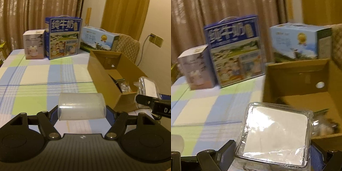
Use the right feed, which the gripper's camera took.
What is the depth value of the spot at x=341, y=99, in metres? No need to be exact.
0.40 m.

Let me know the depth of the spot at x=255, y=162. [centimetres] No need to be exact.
12 cm.

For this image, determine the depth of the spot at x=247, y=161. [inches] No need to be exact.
5 in.

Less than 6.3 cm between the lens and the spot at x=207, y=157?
No.

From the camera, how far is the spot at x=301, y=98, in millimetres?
538 mm.

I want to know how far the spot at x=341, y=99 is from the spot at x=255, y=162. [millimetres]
373 mm.

